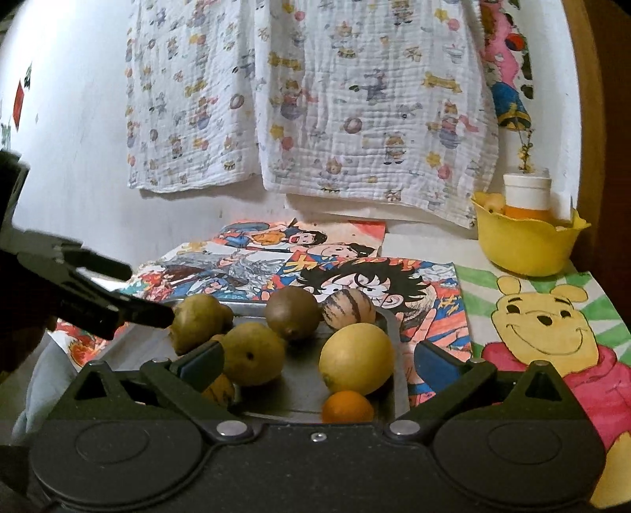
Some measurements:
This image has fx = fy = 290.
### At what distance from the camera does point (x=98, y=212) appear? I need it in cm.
Roughly 94.3 cm from the viewpoint.

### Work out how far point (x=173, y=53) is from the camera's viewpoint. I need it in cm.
The depth is 55.6 cm.

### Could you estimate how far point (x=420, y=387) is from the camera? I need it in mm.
It's roughly 219 mm from the lens.

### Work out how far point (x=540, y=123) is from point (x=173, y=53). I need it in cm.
Roughly 88.9 cm in a straight line.

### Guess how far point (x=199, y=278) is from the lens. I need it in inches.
Roughly 17.1 in from the viewpoint.

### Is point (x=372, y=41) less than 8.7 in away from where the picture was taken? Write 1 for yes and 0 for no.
0

